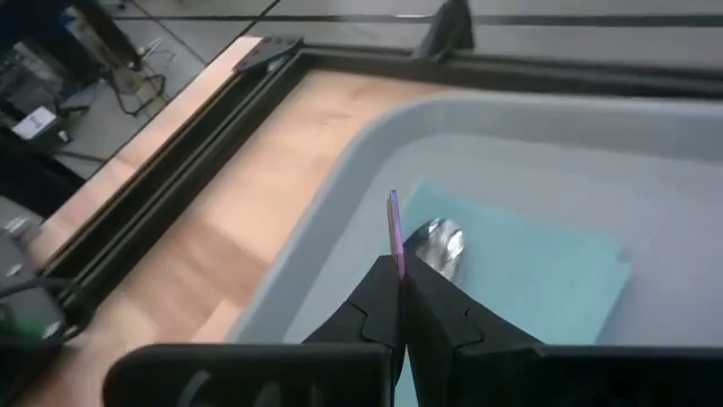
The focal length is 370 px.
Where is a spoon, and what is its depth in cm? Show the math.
Pixel: (435, 242)
Opposite edges: (417, 229), (460, 256)
Size in pixels = sqrt((460 - 417)^2 + (256 - 229)^2) = 51 px
True size: about 2.8 cm
Depth = focal length * true size / size in pixels = 370 * 2.8 / 51 = 20.3 cm
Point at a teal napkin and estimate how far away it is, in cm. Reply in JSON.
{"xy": [543, 270], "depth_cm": 18.8}
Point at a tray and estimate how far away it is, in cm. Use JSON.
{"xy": [603, 164], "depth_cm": 21.1}
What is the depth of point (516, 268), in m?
0.19
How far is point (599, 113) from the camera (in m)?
0.21
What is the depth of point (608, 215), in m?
0.19
